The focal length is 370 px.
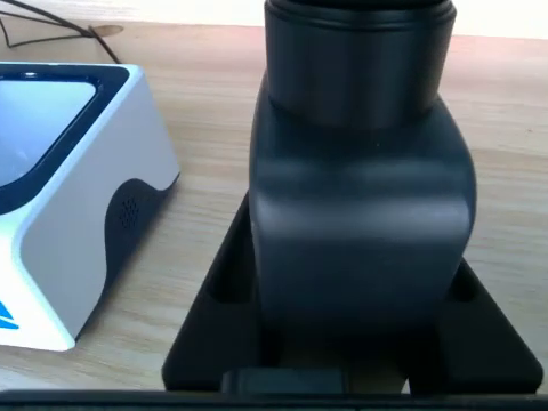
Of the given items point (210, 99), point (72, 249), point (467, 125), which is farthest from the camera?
point (210, 99)

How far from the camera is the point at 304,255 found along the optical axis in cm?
6.3

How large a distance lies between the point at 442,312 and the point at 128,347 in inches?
4.62

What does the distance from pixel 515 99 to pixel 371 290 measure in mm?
261

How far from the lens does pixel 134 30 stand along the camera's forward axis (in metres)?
0.435

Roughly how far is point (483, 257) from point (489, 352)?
0.106 metres

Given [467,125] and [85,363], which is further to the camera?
[467,125]

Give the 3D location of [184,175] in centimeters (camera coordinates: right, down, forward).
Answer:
(-5.2, -1.8, 22.4)

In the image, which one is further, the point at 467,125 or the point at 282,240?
the point at 467,125

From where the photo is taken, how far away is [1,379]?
14.1cm

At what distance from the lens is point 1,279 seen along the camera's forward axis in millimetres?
120

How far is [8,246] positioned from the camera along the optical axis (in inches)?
4.48

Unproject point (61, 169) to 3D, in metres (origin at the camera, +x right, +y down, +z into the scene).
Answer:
(-0.071, -0.012, 0.132)

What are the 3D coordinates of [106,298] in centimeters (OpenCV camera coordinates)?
(-7.0, 3.9, 16.3)

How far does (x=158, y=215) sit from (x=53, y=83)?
0.247 feet

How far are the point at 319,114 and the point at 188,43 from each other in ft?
1.226

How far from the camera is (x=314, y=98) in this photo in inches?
2.37

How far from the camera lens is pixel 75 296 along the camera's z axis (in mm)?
138

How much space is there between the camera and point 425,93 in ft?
0.198

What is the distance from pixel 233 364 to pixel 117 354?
0.096m

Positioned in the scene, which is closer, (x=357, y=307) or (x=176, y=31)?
(x=357, y=307)

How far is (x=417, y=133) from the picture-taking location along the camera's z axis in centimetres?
6.1

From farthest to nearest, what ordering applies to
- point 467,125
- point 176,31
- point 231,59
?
point 176,31
point 231,59
point 467,125
